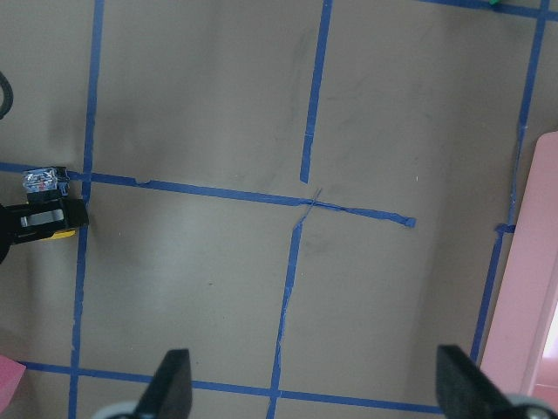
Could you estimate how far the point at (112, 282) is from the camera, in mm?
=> Approximately 468 mm
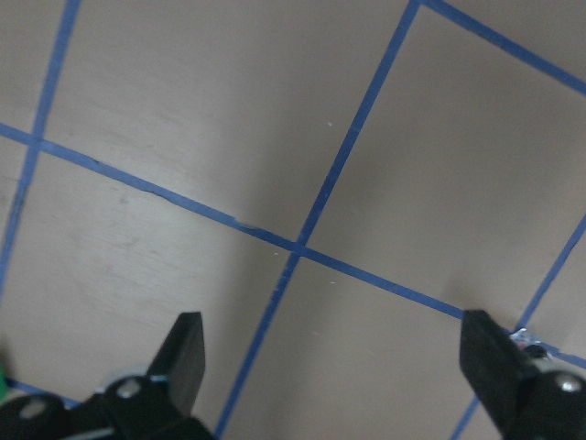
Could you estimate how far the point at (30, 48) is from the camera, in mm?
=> Approximately 301 mm
